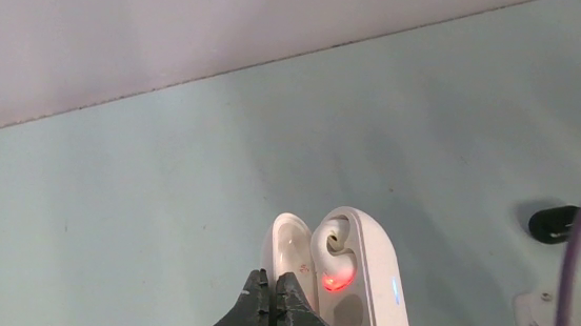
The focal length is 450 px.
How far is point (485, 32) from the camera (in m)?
0.67
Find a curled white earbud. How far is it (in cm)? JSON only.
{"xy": [332, 255], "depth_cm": 15.6}
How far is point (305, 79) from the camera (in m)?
0.61
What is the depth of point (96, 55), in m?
0.55
